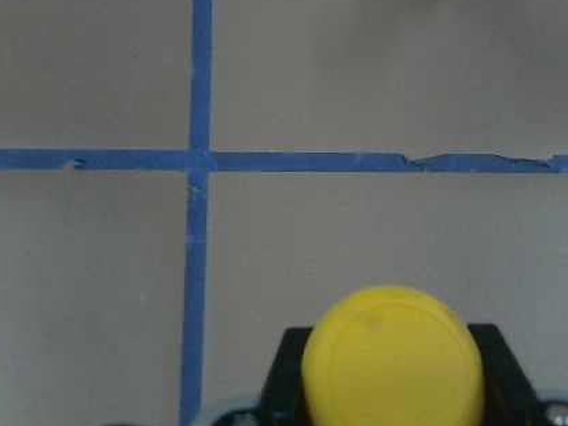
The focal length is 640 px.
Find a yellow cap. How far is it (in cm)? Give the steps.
Pixel: (391, 362)
Edge pixels: (303, 375), (483, 375)
Apparent size = 483 − 303 = 180 px
Actual size ≈ 3.8 cm
Depth = focal length × actual size ÷ apparent size = 640 × 3.8 ÷ 180 = 13.5 cm
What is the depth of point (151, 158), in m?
0.32
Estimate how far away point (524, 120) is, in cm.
34.4
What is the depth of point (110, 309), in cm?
30.4
